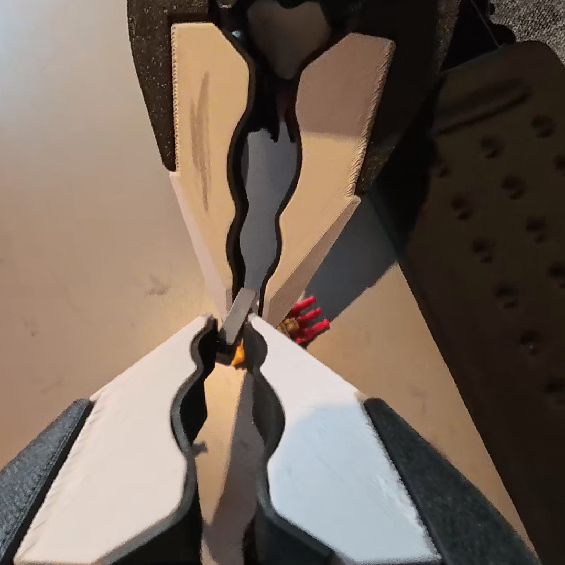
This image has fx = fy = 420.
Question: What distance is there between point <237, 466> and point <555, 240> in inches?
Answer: A string stretched from point <237, 466> to point <555, 240> would measure 6.7 in.

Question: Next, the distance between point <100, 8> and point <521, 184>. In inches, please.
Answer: A straight line from point <100, 8> to point <521, 184> would be 9.9 in long.

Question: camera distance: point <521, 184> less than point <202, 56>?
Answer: no

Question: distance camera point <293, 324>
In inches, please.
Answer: Point <293, 324> is at a depth of 7.8 in.

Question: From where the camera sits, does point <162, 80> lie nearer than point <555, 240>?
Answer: yes

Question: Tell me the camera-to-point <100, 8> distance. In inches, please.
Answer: The estimated depth of point <100, 8> from the camera is 10.9 in.

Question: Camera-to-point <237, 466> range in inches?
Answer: Measured from the camera, point <237, 466> is 7.4 in away.

